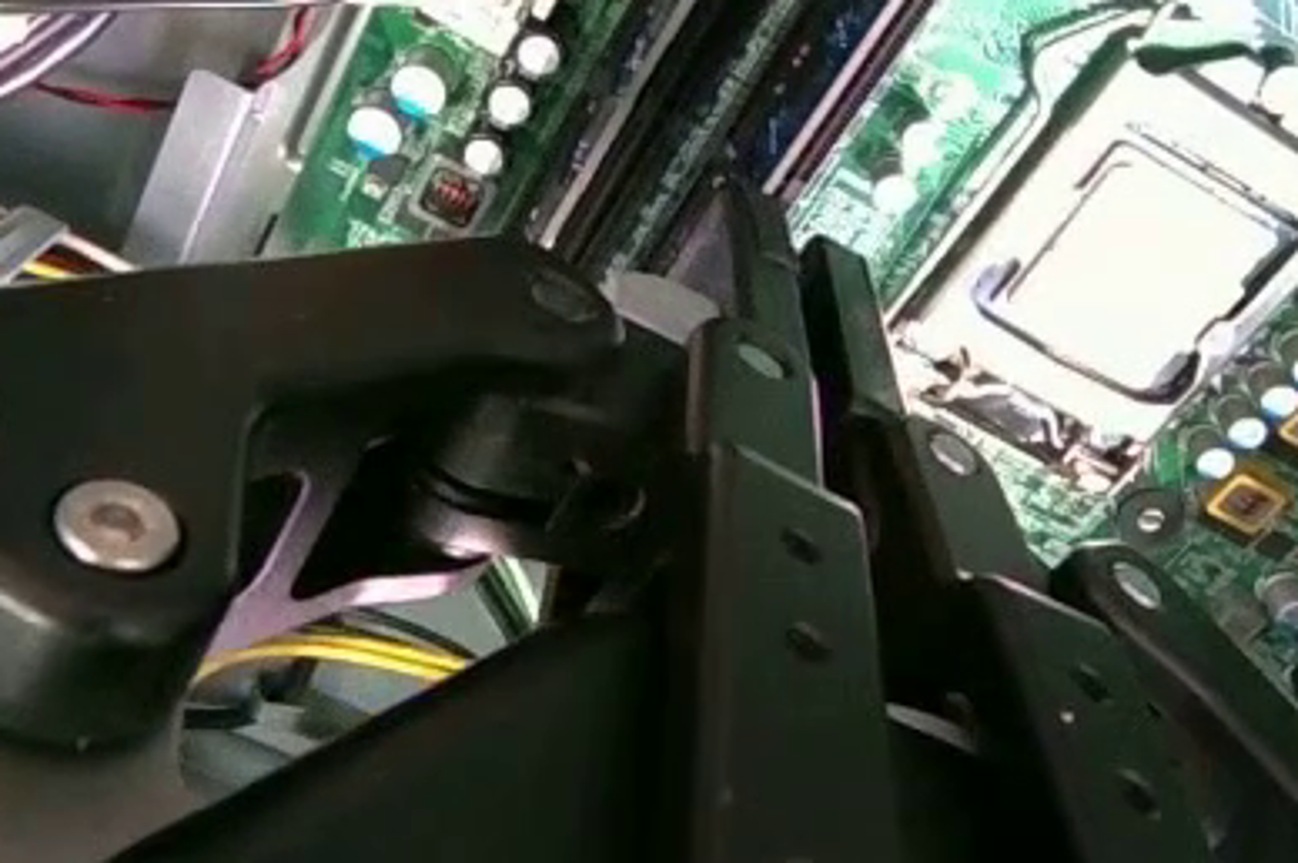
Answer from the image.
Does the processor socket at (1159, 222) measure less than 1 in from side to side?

No

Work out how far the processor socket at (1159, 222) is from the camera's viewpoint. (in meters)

0.198 m

